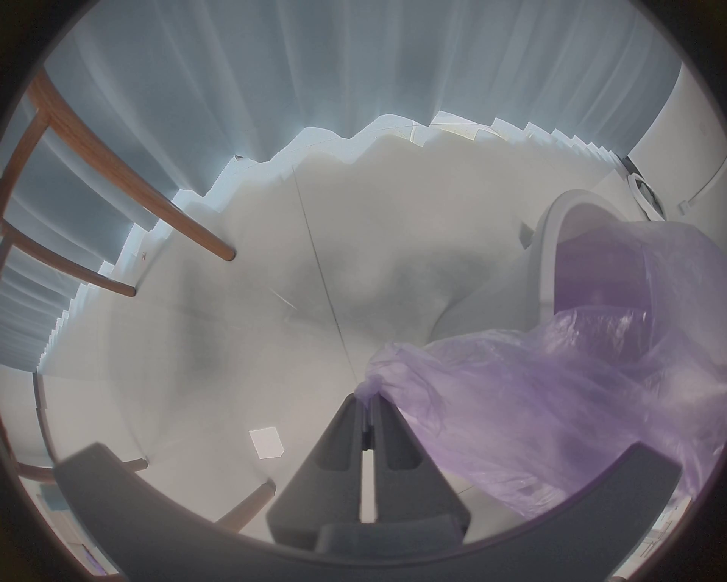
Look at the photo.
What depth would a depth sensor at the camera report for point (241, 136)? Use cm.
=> Roughly 30.2 cm from the viewpoint.
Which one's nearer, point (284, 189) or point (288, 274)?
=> The closer one is point (288, 274).
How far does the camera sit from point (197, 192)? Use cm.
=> Around 34.0 cm.
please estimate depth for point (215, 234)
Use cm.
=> Roughly 36.2 cm from the viewpoint.
